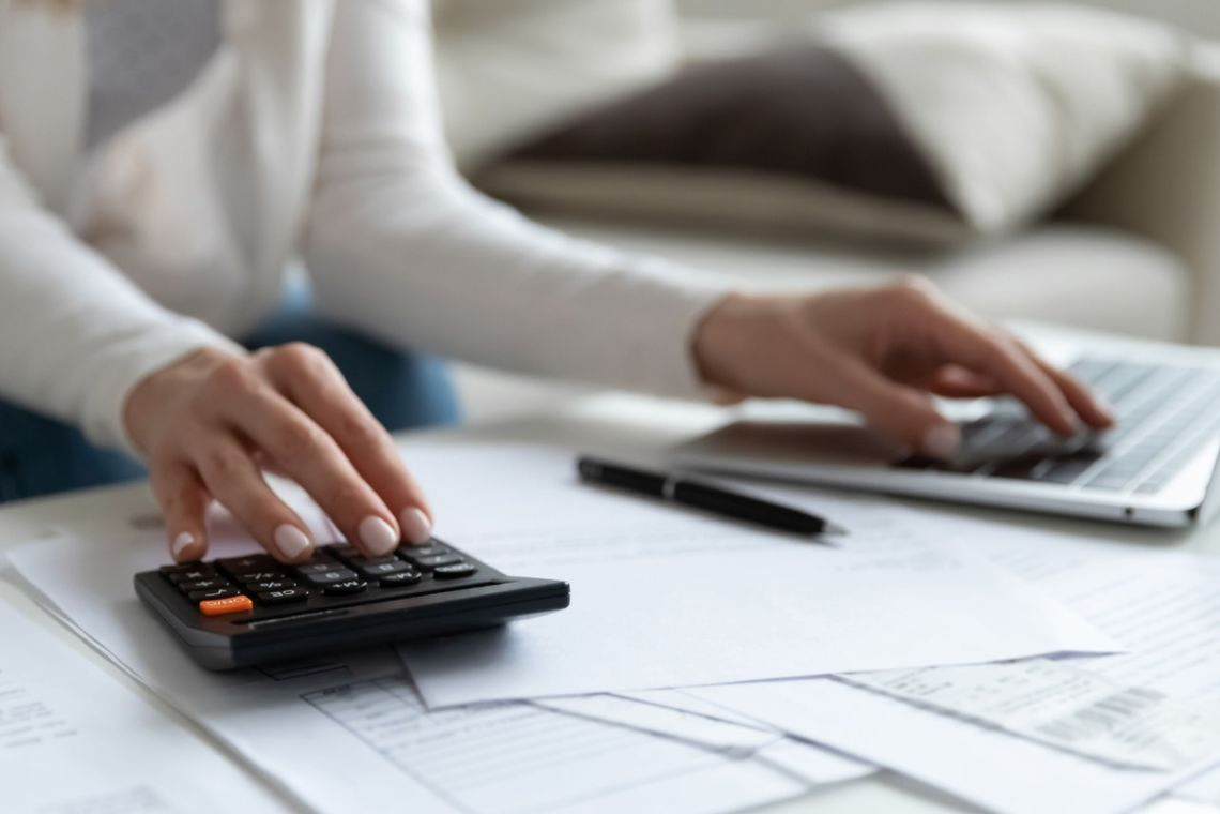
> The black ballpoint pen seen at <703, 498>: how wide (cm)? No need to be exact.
1 centimeter
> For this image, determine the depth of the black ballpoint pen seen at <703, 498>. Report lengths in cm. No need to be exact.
87 centimeters
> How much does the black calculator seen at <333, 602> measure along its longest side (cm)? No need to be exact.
14 centimeters
